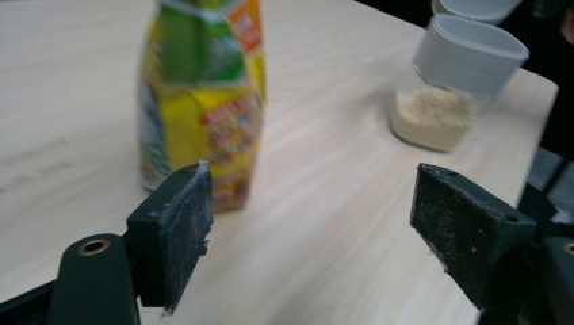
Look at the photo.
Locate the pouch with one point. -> <203, 102>
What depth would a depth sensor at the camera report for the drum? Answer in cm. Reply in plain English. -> This photo doesn't show any drum.
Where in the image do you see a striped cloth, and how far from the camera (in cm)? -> I don't see the striped cloth anywhere in the frame.
